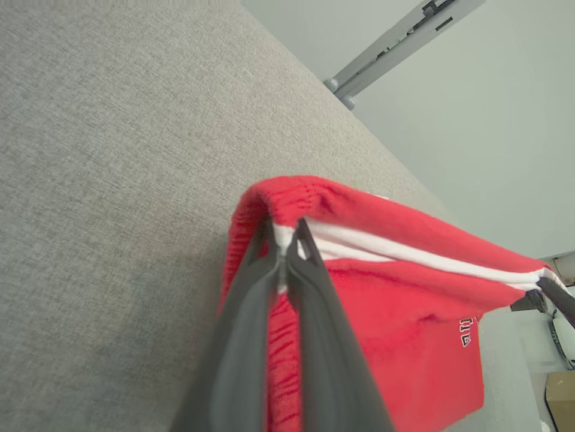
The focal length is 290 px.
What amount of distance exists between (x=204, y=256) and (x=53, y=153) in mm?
85

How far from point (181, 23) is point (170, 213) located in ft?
0.51

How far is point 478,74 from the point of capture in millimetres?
660

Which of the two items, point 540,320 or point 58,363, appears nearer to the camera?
point 58,363

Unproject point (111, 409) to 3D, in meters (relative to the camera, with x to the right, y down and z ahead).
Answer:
(-0.070, 0.077, 0.112)

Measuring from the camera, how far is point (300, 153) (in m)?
0.25

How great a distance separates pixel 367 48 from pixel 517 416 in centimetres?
71.8

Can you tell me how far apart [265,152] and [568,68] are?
800 millimetres

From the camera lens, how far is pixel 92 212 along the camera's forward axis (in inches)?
4.97

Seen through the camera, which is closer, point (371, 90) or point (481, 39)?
point (481, 39)

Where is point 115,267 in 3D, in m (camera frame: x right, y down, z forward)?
(-0.076, 0.023, 0.126)

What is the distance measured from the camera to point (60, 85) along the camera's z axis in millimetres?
133

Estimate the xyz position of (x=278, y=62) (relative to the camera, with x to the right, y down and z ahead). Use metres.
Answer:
(-0.008, -0.158, 0.293)

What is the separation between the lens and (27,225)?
0.11 metres

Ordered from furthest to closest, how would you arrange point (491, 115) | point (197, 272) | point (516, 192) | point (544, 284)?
point (516, 192) > point (491, 115) > point (544, 284) > point (197, 272)

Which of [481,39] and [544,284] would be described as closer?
[544,284]

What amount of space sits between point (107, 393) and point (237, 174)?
0.13 meters

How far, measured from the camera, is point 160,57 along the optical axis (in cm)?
18.1

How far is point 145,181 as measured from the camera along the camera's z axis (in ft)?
0.48

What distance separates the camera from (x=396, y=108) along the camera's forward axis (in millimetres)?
759

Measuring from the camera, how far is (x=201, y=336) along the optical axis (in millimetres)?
143

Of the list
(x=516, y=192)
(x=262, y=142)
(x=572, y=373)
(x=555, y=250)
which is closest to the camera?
(x=262, y=142)

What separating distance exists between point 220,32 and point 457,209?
999mm
